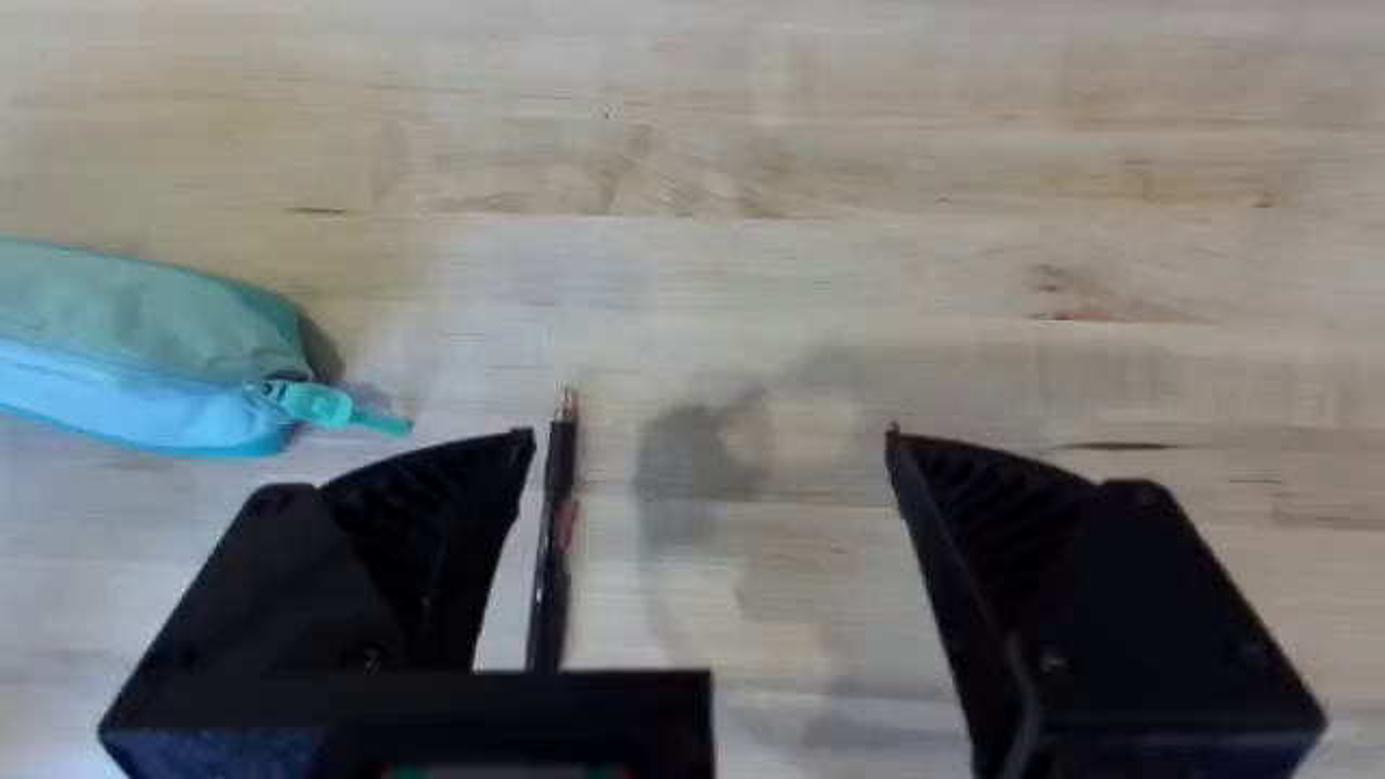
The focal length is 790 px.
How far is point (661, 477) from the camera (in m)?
0.39
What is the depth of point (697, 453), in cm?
38.4
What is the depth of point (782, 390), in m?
0.38
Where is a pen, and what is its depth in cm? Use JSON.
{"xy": [550, 539], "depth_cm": 38.2}
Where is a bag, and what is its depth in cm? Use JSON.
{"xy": [150, 371], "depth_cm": 31.8}
